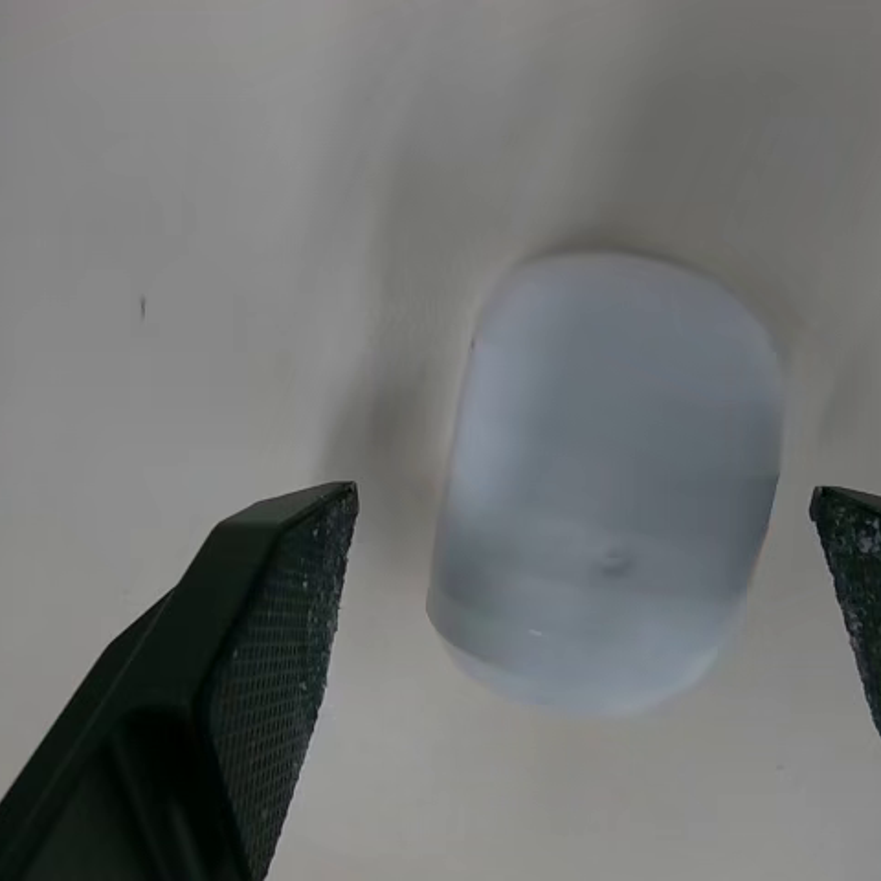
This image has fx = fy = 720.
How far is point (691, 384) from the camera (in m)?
0.09
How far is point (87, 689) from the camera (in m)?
0.06
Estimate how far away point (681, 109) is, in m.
0.10
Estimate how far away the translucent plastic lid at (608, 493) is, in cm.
9.5
